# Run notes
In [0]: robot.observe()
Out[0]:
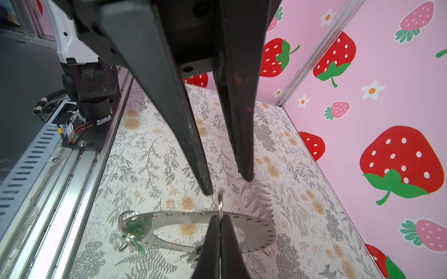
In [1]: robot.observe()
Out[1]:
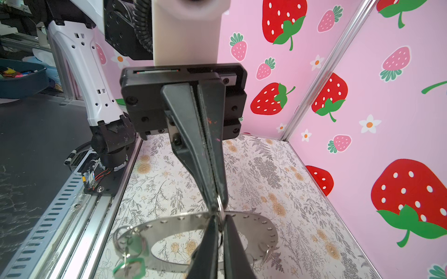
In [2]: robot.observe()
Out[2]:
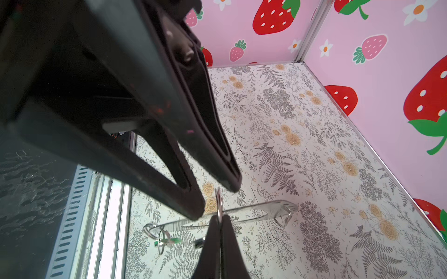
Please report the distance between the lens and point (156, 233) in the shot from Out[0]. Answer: 30.3 centimeters.
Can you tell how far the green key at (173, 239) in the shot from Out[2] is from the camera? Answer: 32.6 centimeters.
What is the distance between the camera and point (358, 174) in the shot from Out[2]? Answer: 44.9 centimeters.
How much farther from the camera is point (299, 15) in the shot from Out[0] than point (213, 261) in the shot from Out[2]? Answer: 53.7 centimeters.
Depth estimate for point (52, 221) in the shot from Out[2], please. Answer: 33.1 centimeters.
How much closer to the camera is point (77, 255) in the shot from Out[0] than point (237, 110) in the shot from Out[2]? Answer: 29.5 centimeters.
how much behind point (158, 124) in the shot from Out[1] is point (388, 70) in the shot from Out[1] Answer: 37.1 centimeters.
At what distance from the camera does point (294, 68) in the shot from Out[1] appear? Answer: 70.0 centimeters.
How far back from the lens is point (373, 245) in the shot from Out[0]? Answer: 47.9 centimeters.
